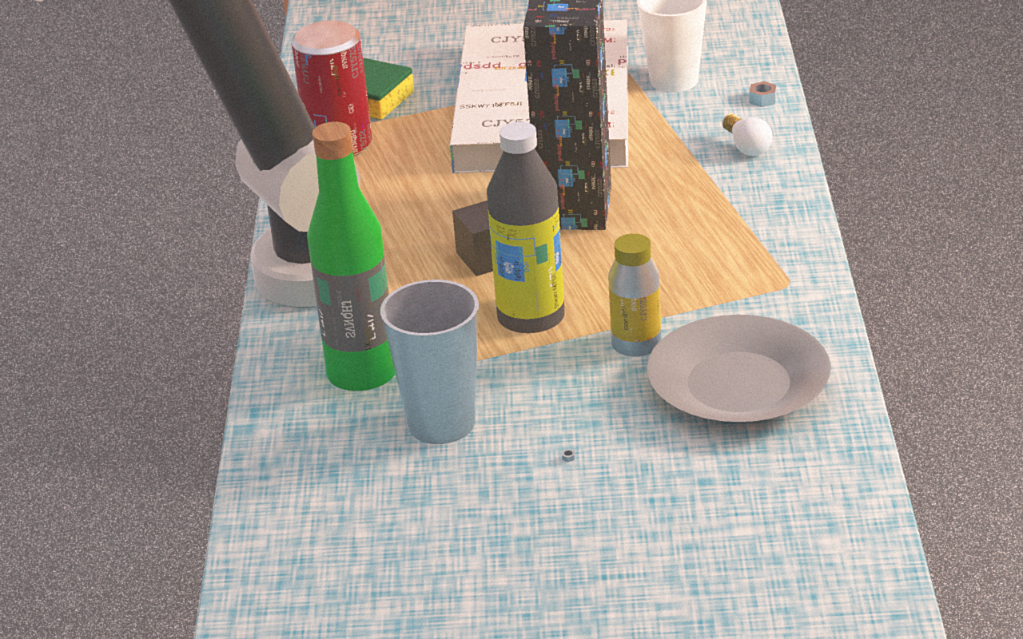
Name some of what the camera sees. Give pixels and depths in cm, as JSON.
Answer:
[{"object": "can", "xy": [333, 77], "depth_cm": 208.8}, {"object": "plate", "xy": [738, 367], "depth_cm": 181.2}]

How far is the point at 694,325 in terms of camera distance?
6.040 feet

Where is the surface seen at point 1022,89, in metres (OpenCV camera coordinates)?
(0.867, -0.390, 3.729)

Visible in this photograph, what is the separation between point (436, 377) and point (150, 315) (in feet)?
5.558

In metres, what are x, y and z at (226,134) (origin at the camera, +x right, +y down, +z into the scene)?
(-0.490, -0.318, 3.780)

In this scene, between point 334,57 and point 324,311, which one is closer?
point 324,311

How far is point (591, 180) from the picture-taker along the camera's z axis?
6.488 feet

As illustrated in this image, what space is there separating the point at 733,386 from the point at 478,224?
0.294 m

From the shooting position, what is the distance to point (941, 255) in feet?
10.918

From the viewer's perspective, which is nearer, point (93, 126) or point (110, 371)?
point (110, 371)

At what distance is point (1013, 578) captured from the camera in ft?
8.942

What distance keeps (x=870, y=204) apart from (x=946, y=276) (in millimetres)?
232

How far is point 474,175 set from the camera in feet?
6.897

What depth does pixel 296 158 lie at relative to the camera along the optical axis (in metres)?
1.856

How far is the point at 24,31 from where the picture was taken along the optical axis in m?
4.159

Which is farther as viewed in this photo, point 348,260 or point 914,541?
point 348,260

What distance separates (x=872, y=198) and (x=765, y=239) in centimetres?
154.1

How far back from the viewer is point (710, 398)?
1.781 meters
